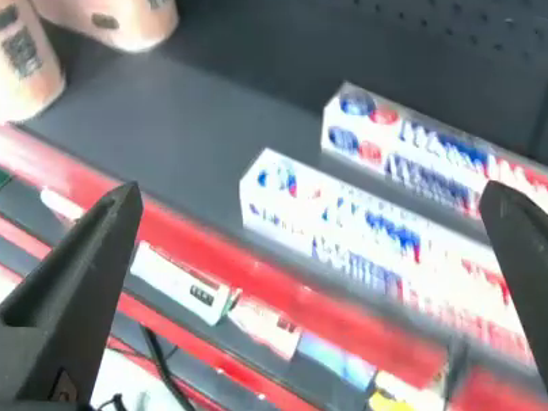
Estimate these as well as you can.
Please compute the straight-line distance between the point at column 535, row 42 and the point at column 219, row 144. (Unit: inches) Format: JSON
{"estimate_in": 11.8}

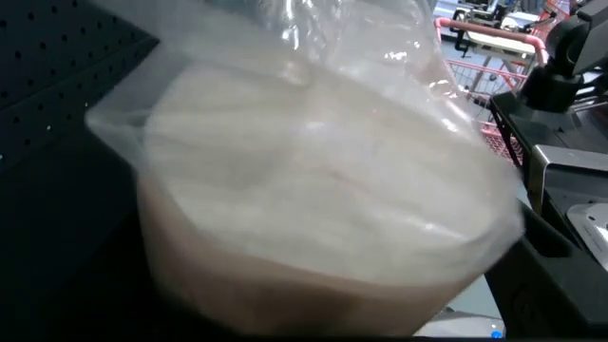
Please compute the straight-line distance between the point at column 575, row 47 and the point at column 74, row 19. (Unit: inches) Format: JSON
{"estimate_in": 26.6}

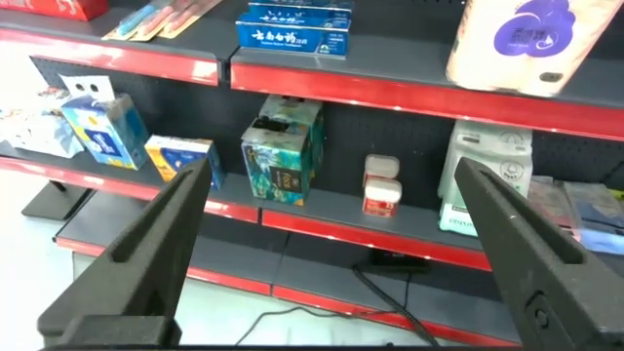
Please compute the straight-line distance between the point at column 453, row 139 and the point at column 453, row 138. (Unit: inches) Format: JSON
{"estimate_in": 0.1}

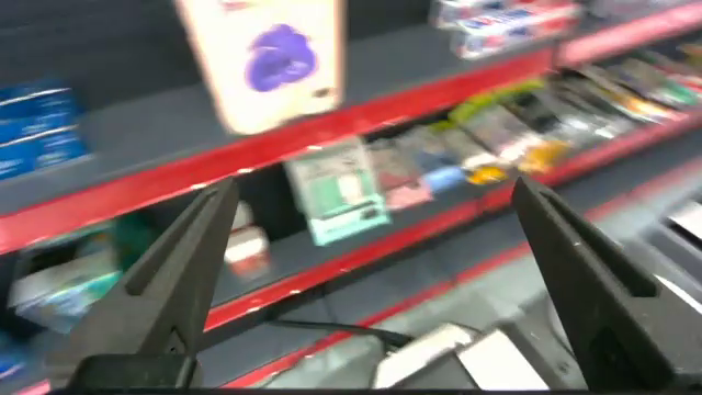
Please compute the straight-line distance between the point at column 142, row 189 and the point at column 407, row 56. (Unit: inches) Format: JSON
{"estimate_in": 15.9}

